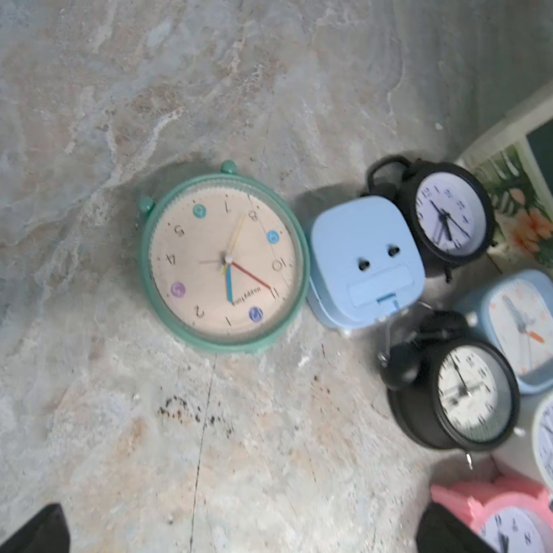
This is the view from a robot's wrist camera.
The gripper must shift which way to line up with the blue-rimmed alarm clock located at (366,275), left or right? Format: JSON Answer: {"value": "right"}
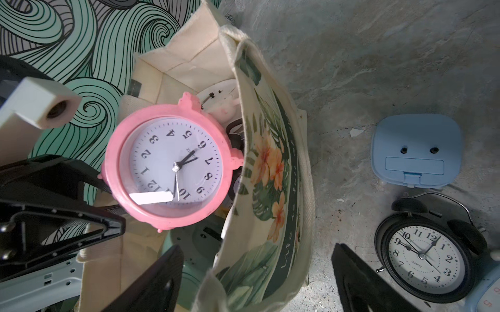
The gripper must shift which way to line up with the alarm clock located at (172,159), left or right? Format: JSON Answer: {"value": "left"}
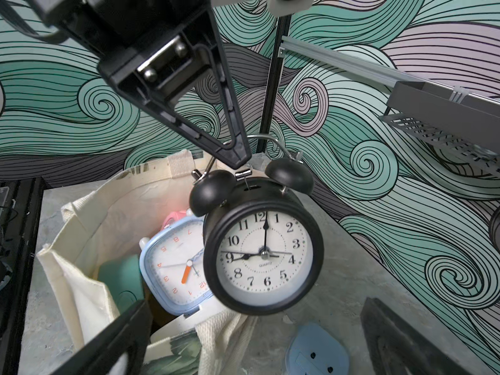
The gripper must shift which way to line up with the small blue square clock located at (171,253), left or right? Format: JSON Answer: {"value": "left"}
